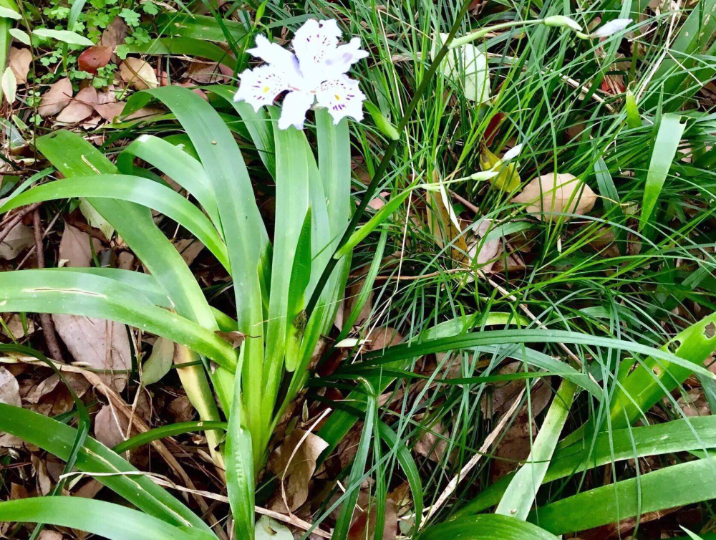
Input: Before I do anything, I need to know how wide the white iris flower is.
A: 2.9 cm B: 5.4 cm C: 19.2 cm D: 10.2 cm
Output: B
Input: So how far away from us is the long green leaf @ <538, 457> in this picture?
A: 56.8 cm B: 34.2 cm
Output: B
Input: Depth reading at the curled dry leaf @ <557, 197>?
A: 276.2 cm B: 41.7 cm C: 78.3 cm D: 147.1 cm
Output: B
Input: Depth check: which is nearer the camera, the brown stick @ <45, 316> or the white iris flower?
A: the brown stick B: the white iris flower
Output: B
Input: Is the width of the curled dry leaf @ <557, 197> above 7 cm?
A: Yes B: No
Output: B
